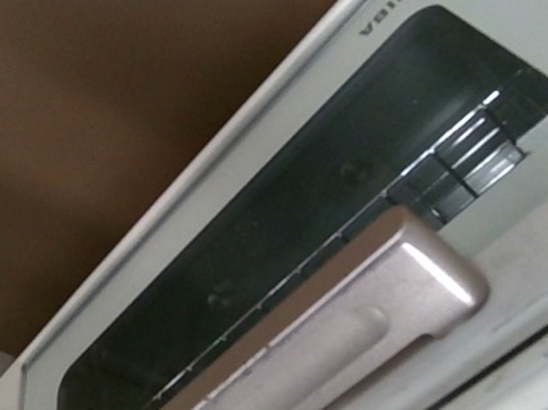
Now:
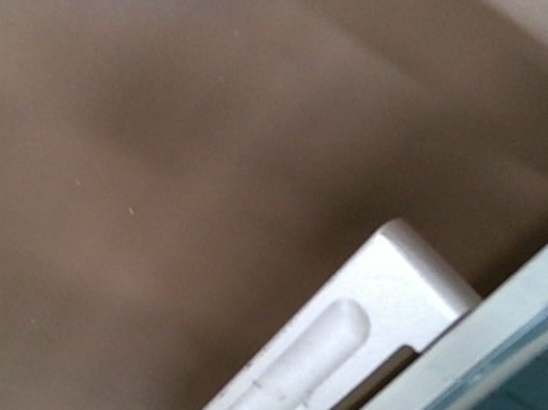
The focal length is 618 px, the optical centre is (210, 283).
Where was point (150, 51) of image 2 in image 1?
out of view
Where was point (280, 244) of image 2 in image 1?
[47, 7]
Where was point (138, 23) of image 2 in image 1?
out of view
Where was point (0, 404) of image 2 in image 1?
out of view
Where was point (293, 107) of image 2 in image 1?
out of view
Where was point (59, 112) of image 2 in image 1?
out of view
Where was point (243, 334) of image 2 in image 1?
[21, 116]
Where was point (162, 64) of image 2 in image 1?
out of view
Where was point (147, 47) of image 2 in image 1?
out of view
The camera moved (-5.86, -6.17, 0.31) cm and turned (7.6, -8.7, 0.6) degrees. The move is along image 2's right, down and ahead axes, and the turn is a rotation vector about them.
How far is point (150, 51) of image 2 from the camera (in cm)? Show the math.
Same point in image 1: out of view, so can't triangulate
Estimated depth ~ 22.1 cm
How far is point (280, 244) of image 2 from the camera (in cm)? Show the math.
Same point in image 1: (47, 7)
Lens distortion: small
Without the rotation = (47, 7) rotated by (-7.6, 8.7, -0.6) degrees = (147, 107)
Disparity in y = 107 - 244 = -137 px
Pixels from centre = 107 - 283 = -176 px
Depth = (focal length * move down - pixels from centre * move ahead) / disparity = (618 * (-6.17) - (-176) * 0.31) / (-137) = (-3813.06 - (-54.56)) / (-137) = -3758.5 / (-137) = 27.4 cm
